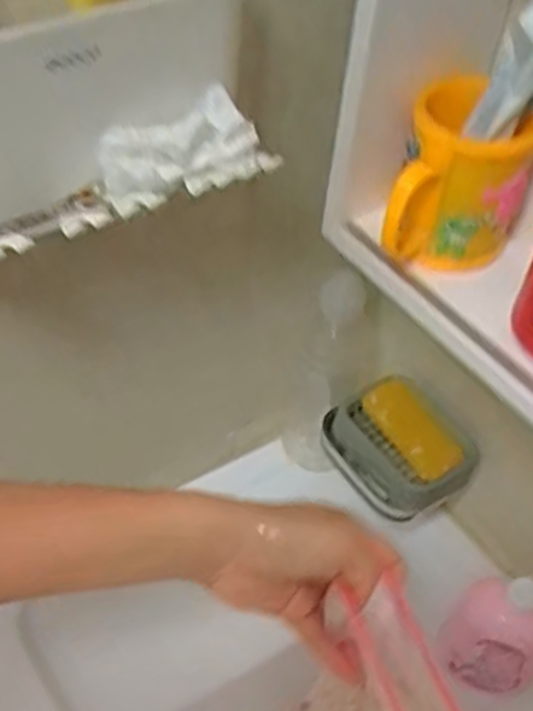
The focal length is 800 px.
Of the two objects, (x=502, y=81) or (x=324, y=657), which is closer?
(x=324, y=657)

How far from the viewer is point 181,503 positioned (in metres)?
0.423

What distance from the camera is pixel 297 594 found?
47.5 cm

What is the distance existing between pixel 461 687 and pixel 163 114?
1.787 ft

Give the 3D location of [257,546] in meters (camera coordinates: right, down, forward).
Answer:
(-0.005, 0.105, 0.430)

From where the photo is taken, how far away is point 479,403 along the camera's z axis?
2.478 ft

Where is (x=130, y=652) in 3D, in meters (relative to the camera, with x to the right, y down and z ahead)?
(-0.121, 0.265, 0.677)

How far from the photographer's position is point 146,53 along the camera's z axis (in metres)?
0.473

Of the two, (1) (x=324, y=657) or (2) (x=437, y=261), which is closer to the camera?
(1) (x=324, y=657)

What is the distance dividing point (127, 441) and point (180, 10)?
1.254ft

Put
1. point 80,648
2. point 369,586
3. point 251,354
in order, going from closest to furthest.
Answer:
point 369,586, point 80,648, point 251,354

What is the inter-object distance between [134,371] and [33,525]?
0.938 ft

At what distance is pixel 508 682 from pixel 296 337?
14.60 inches

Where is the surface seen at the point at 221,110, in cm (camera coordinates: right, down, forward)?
(-2.7, -13.8, 49.7)

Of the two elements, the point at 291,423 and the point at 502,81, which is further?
the point at 291,423

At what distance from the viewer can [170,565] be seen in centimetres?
42.6

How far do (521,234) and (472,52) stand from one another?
0.402 ft

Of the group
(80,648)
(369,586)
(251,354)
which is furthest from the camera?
(251,354)

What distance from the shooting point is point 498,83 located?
54.3 centimetres

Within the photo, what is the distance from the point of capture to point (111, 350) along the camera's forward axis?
0.631 meters

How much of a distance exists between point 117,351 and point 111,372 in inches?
0.91

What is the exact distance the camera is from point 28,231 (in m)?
0.456

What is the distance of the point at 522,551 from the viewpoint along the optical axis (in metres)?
0.743
